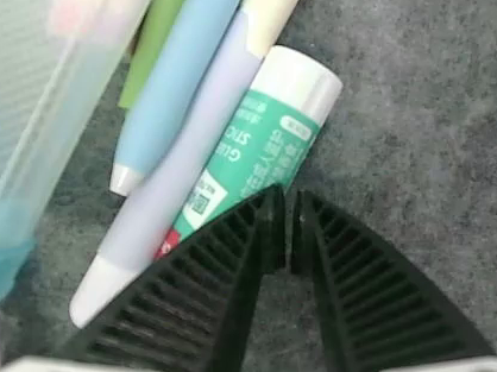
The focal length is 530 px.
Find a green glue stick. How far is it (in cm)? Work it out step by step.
Position in the image: (284, 108)
Edges: (216, 147), (287, 187)
Apparent size = √((287 − 216)² + (187 − 147)²) = 81 px
Real size ≈ 1.9 cm
Depth = focal length × real size ÷ apparent size = 530 × 1.9 ÷ 81 = 12.4 cm
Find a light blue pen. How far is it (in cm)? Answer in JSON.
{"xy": [155, 119], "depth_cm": 12.5}
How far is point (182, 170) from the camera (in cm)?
12.4
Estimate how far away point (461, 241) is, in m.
0.142
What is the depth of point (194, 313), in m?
0.091
